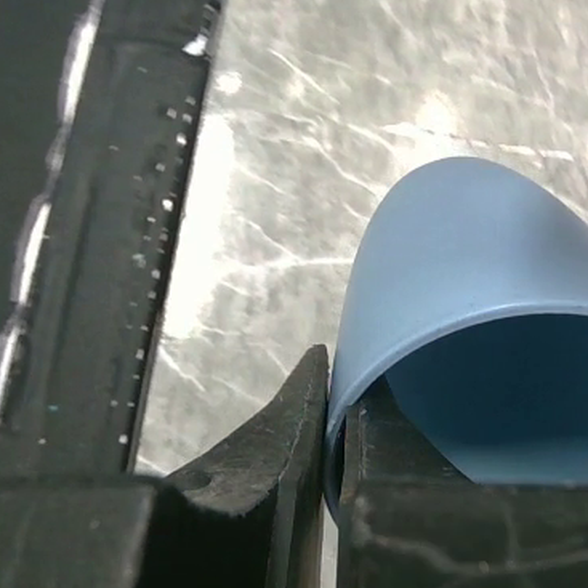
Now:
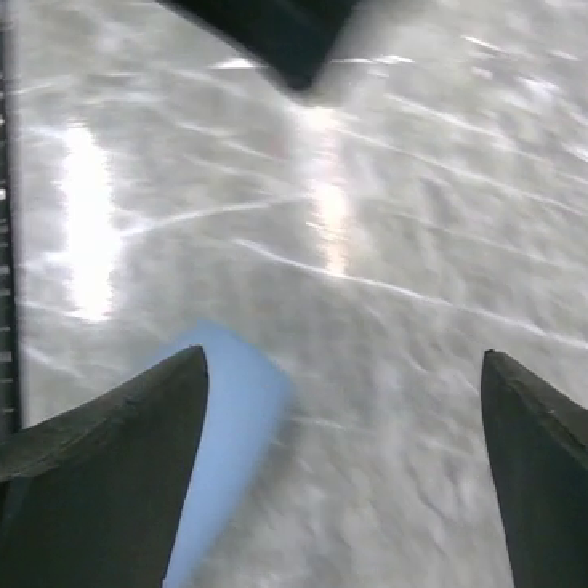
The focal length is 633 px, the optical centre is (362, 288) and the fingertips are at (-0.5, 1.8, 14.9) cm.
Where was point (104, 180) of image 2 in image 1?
[263, 211]
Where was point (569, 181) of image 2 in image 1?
out of view
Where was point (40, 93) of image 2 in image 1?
[225, 122]
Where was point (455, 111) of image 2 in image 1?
out of view
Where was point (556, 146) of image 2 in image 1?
out of view
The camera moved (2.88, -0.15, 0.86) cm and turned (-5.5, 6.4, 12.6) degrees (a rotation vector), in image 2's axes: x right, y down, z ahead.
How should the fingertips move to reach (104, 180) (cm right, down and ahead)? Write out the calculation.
Match in image 1: (263, 211)
Lens distortion: small
With the camera's turn undone = (263, 211) rotated by (5.5, -6.4, -12.6) degrees = (165, 179)
Parallax in x = 165 − 104 = 61 px
Pixels from centre = 165 − 362 = -197 px
Depth = (focal length × move right − pixels from centre × move ahead) ÷ parallax = (633 × 2.88 − (-197) × 0.86) ÷ 61 = (1823.04 − (-169.42)) ÷ 61 = 1992.46 ÷ 61 = 32.7 cm
Right of the camera = (x − centre x) × depth ÷ focal length = (104 − 362) × 32.7 ÷ 633 = -13.3 cm
Down from the camera = (y − centre y) × depth ÷ focal length = (180 − 288) × 32.7 ÷ 633 = -5.6 cm
From the fingertips = (right, down, depth) − fingertips = (-13.3, -5.6, 32.7) − (-0.5, 1.8, 14.9) = (-12.8, -7.4, 17.8) cm
Would the fingertips close on that exact spot? no
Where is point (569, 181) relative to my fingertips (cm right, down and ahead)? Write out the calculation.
Match in image 1: out of view, so can't triangulate
Depth by eye ≈ 36.3 cm
Right of the camera = (x − centre x) × depth ÷ focal length = (569 − 362) × 36.3 ÷ 633 = 11.9 cm
Down from the camera = (y − centre y) × depth ÷ focal length = (181 − 288) × 36.3 ÷ 633 = -6.1 cm
From the fingertips = (right, down, depth) − fingertips = (11.9, -6.1, 36.3) − (-0.5, 1.8, 14.9) = (12.4, -7.9, 21.4) cm
Would the fingertips close on that exact spot? no
